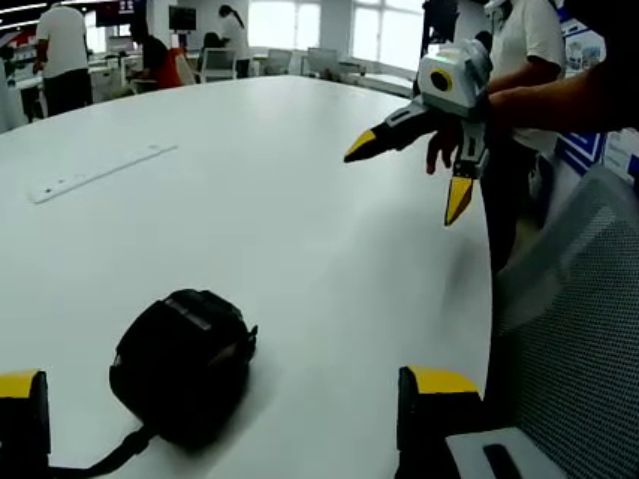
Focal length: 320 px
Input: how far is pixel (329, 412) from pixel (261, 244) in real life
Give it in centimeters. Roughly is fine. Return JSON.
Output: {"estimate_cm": 20}
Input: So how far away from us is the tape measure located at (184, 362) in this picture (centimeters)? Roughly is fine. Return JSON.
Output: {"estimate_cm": 13}
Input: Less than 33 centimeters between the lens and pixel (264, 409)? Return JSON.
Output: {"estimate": true}
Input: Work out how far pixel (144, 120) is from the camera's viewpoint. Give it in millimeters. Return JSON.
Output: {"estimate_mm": 678}
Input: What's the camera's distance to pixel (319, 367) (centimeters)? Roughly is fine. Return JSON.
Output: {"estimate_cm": 23}
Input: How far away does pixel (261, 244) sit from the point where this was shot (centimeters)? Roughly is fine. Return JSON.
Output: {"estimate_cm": 34}
